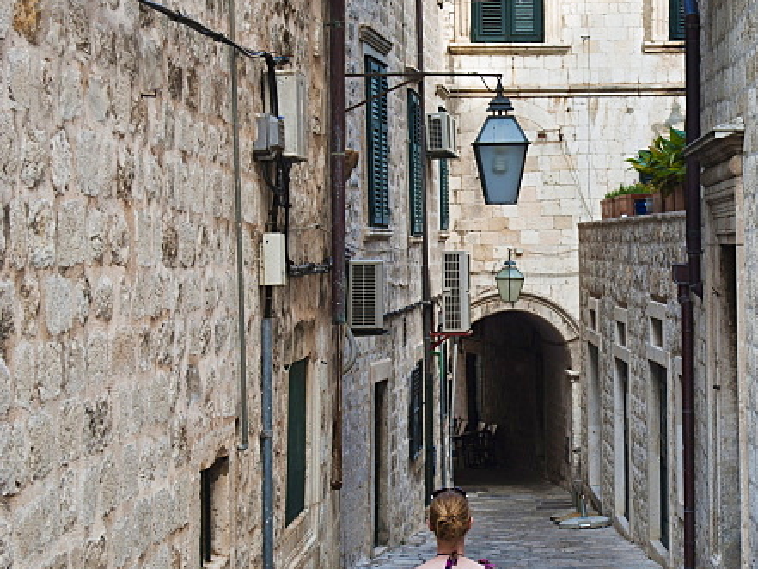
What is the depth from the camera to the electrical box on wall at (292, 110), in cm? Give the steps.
Edges: (291, 73), (292, 159)
Real span across the line of sight ≈ 37.2 cm
Apparent span = √((292 - 291)² + (159 - 73)²) = 86 px
Focal length ≈ 1470 px
Depth = focal length · real span / apparent span = 1470 · 37.2 / 86 = 635.9 cm
